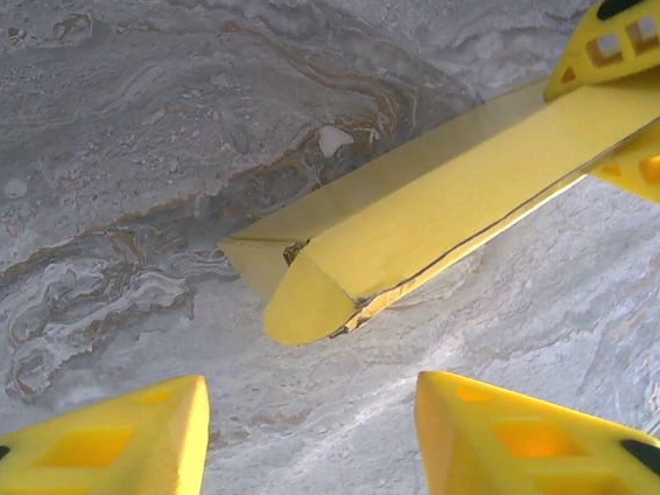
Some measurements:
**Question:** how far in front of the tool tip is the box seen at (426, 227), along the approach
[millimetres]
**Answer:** Estimated 43 mm.

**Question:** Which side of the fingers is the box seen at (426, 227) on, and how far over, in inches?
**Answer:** It comes to 1.2 in to the right.

